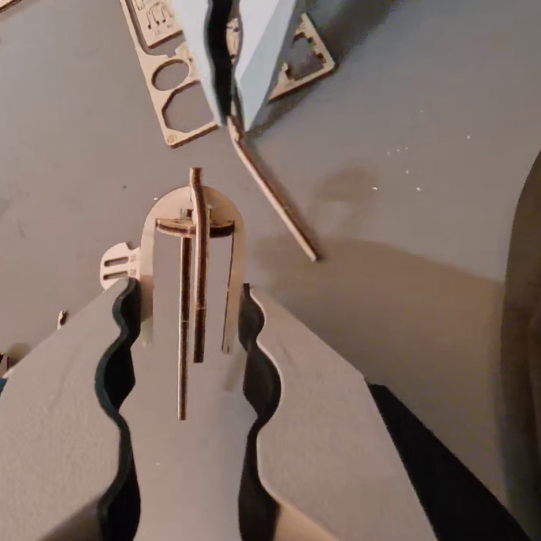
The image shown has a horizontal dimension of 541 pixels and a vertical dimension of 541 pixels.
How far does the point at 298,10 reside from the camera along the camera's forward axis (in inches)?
7.79

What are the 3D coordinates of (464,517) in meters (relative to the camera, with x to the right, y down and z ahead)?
(0.028, 0.037, 0.069)

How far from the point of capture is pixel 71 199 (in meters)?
0.25

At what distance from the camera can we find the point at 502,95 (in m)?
0.23

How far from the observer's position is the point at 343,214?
21.5 cm

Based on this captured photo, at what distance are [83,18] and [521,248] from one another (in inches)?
11.42

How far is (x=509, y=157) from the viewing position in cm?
21.5

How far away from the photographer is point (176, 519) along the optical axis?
0.17 m

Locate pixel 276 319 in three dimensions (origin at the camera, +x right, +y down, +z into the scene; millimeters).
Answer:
(0, 14, 116)

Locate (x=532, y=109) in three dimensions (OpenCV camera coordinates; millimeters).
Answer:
(103, -62, 223)

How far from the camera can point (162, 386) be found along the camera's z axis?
191 mm

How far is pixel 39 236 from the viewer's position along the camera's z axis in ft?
0.79

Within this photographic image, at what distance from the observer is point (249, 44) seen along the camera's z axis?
0.661ft
